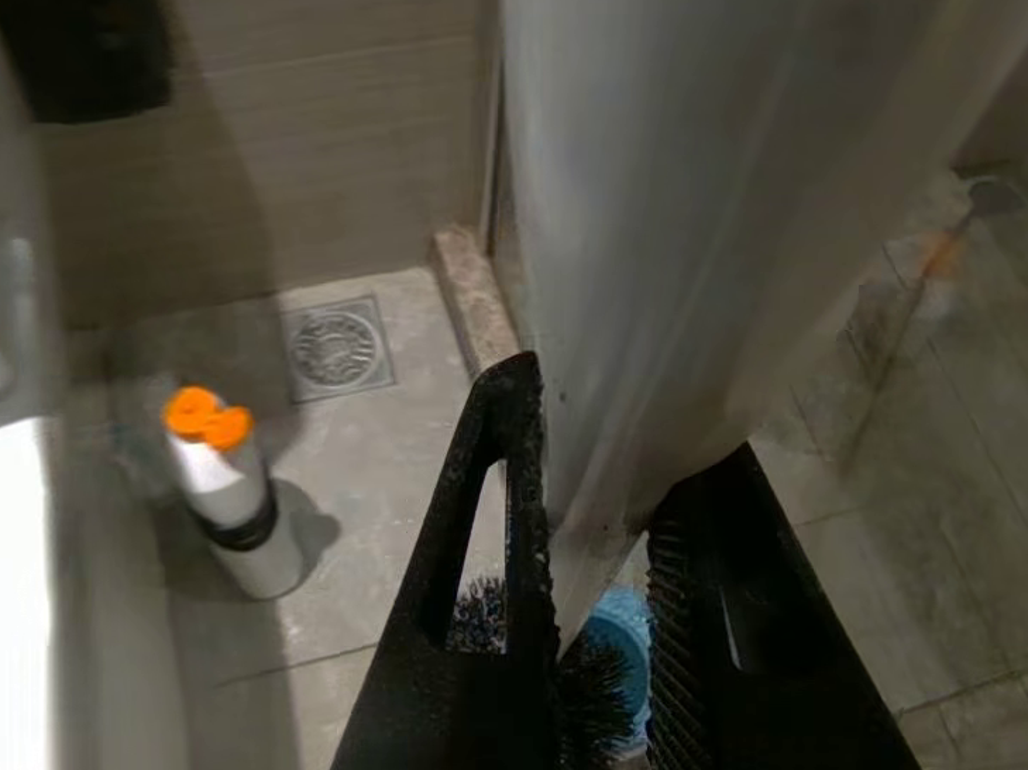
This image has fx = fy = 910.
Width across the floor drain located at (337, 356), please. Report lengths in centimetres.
9.3 cm.

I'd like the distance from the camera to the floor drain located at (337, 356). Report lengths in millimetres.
863 mm.

